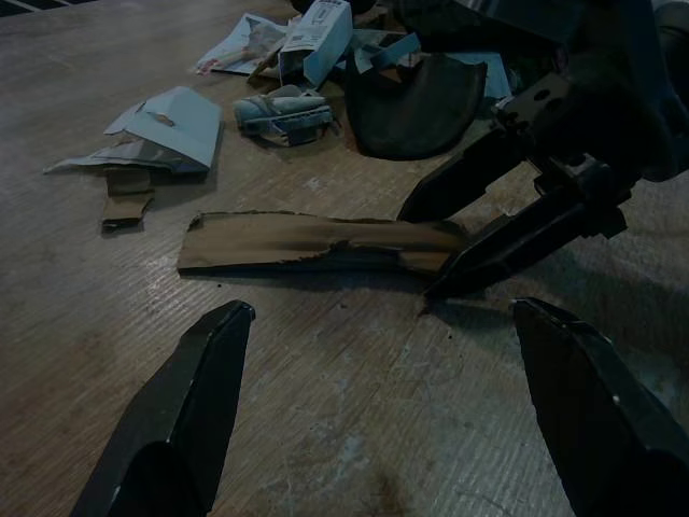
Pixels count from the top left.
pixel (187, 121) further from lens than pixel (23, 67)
no

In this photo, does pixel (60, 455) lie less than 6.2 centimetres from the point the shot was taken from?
no

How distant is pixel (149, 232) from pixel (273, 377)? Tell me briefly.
I'd say 10.8 centimetres.

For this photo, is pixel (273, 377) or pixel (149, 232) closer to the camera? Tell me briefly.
It looks like pixel (273, 377) is nearer.

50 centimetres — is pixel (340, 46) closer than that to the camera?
yes

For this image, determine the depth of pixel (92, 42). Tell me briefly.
Around 41.3 centimetres.

